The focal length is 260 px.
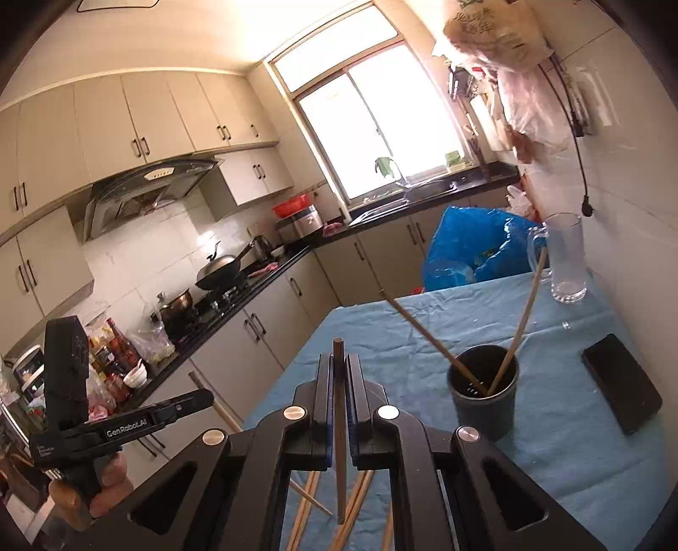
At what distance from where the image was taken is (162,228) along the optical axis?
141.7 cm

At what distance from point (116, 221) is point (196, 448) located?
1740 mm

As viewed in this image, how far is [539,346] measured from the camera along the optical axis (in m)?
0.308

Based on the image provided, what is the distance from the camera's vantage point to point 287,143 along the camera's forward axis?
200.7 centimetres

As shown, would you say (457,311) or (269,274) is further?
(269,274)

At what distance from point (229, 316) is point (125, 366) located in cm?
57.5

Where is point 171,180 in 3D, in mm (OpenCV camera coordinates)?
(-873, -608, 1108)

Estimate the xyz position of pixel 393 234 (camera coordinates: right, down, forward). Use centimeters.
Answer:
(36.4, -35.9, 153.0)

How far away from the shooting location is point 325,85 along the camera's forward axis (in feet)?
5.598

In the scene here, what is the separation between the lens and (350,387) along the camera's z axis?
9.5 cm

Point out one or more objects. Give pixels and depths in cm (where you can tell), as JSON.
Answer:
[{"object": "black phone", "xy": [621, 394]}, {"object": "brown chopstick", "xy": [339, 382], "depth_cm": 11.2}]

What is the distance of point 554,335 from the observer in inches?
11.94

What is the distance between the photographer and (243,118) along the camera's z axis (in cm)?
166.6

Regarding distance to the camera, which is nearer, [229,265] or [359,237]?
[229,265]

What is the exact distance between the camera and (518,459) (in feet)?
0.633

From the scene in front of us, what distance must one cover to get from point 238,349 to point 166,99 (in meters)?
1.680

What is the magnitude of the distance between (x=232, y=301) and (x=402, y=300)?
3.089 ft

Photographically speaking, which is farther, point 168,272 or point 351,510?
point 168,272
